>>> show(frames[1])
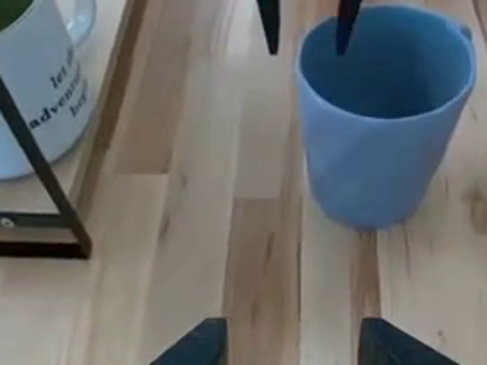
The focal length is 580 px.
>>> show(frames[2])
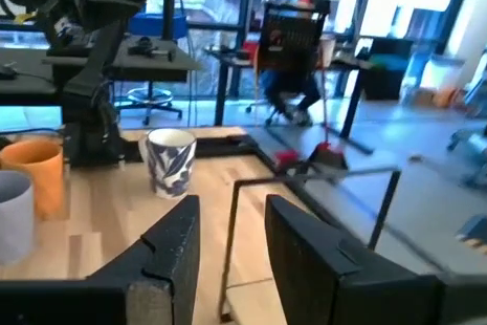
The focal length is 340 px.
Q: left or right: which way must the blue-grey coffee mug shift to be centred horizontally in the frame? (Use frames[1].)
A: left
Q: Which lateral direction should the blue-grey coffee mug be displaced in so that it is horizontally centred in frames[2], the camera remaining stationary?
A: right
